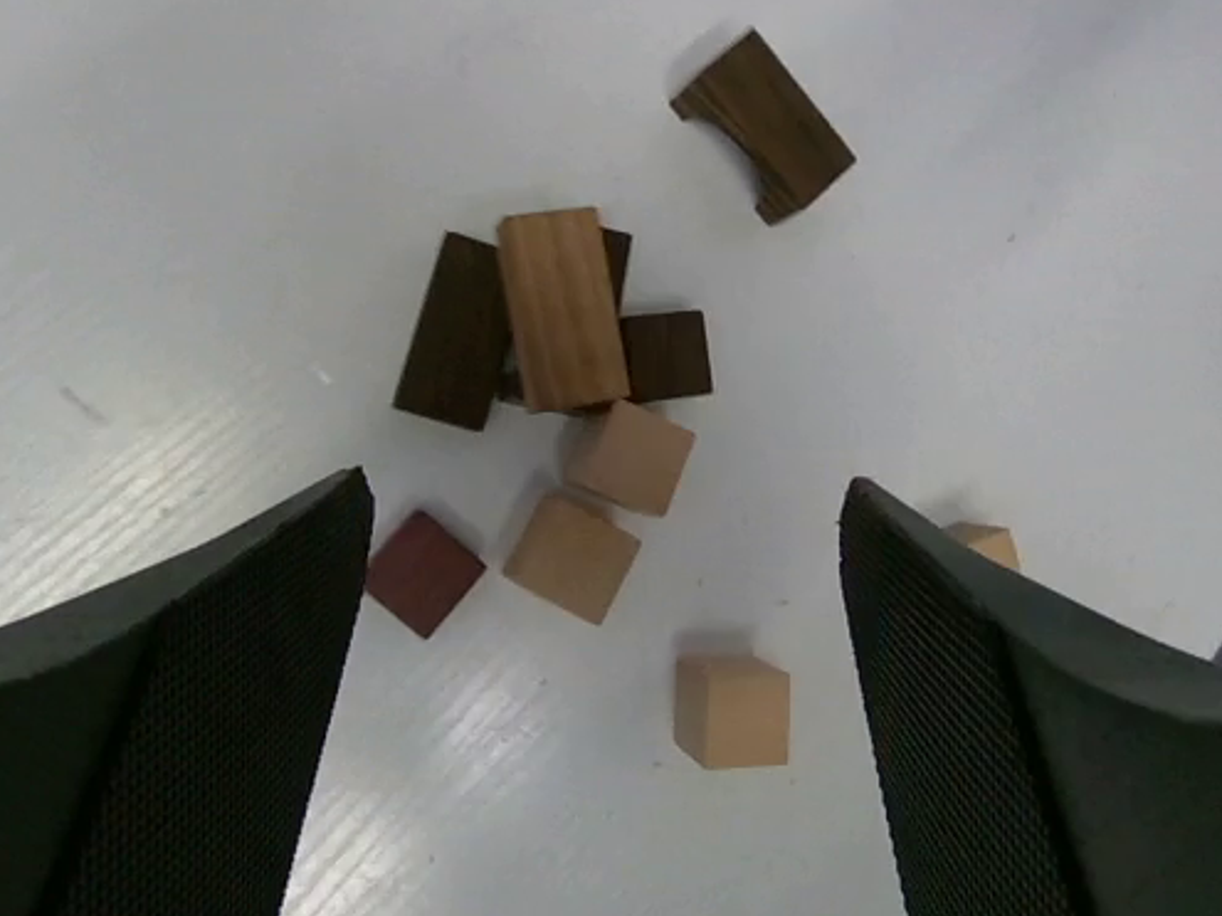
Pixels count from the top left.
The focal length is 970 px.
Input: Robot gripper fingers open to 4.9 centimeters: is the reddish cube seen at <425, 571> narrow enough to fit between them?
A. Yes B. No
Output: A
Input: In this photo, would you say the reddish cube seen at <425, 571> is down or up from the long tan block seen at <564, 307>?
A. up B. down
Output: B
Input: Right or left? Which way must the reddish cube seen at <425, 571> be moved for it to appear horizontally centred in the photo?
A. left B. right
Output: B
